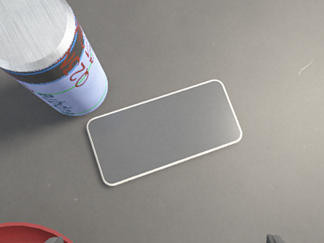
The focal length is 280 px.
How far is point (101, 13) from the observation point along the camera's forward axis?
347 millimetres

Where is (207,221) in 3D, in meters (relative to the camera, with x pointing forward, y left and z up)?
(0.288, -0.047, -0.104)

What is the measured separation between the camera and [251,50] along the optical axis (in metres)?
0.334

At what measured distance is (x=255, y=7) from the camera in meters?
0.347

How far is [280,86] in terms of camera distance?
32.2 centimetres

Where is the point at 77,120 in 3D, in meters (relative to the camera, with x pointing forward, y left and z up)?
(0.316, 0.090, 0.000)

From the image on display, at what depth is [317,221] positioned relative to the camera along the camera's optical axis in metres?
0.285

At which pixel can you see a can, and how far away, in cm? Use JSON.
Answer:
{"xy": [42, 48], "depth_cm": 20.2}

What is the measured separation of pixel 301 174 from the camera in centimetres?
29.7

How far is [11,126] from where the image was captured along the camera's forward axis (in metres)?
0.316

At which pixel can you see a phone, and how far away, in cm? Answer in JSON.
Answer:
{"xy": [163, 131], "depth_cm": 30.3}

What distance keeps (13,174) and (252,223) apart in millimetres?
253

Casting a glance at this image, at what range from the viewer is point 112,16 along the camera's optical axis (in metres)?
0.346
